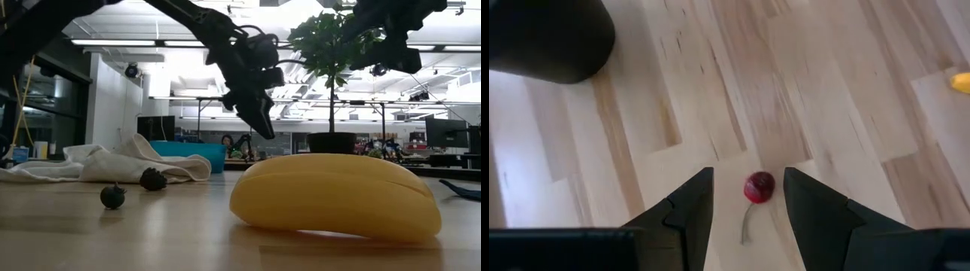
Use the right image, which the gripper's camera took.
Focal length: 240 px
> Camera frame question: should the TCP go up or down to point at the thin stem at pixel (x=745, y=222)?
Down.
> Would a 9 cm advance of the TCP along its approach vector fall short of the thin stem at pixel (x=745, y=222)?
Nope.
